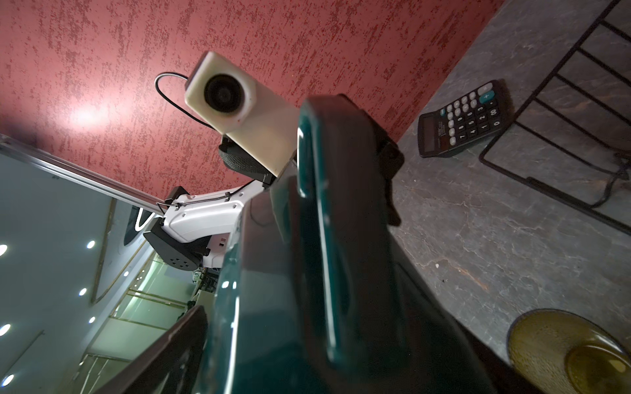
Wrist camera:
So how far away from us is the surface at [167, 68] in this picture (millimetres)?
Around 551 millimetres
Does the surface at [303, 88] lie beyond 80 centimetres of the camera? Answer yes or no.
No
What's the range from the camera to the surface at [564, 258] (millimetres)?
Around 249 millimetres
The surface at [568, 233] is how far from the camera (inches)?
Around 10.0 inches
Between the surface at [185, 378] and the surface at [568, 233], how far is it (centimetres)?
Around 38.4 centimetres
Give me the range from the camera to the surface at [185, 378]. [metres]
Around 0.083 metres
